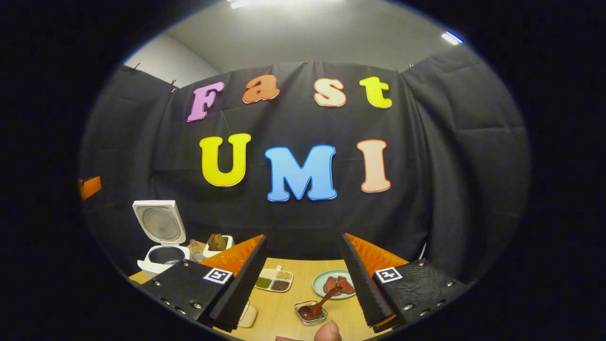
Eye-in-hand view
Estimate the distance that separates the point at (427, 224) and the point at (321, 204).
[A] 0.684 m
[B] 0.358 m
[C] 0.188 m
[A]
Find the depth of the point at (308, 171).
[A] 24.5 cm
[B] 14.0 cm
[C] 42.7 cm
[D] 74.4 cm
[D]
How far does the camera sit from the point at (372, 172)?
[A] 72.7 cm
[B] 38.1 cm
[A]
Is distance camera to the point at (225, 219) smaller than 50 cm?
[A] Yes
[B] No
[B]
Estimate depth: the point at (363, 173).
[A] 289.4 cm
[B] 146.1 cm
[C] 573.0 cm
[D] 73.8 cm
[D]
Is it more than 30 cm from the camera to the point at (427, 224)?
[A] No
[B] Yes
[B]
